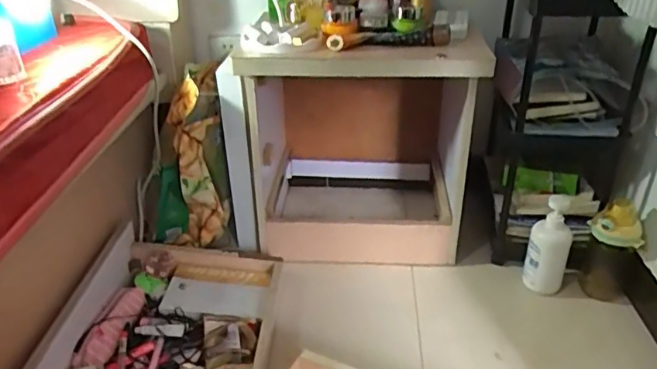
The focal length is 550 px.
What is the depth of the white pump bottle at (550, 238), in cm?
105.9
